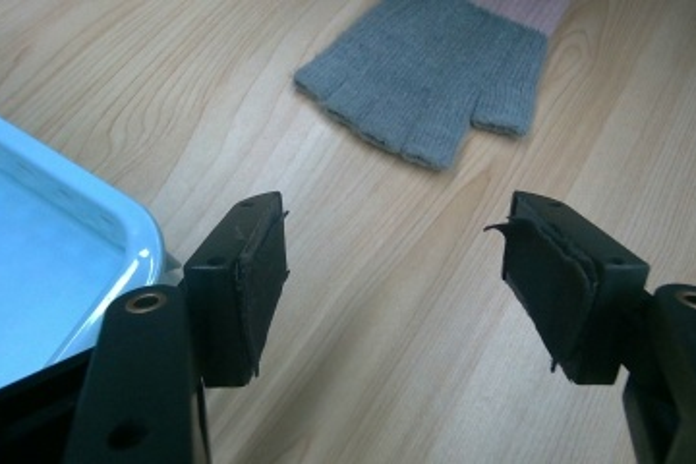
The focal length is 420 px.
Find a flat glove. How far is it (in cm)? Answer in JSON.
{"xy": [434, 66], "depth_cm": 22.2}
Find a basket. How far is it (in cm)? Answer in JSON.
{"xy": [47, 261], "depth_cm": 17.5}
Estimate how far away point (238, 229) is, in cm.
8.9
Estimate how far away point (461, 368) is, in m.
0.173
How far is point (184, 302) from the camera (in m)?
0.072
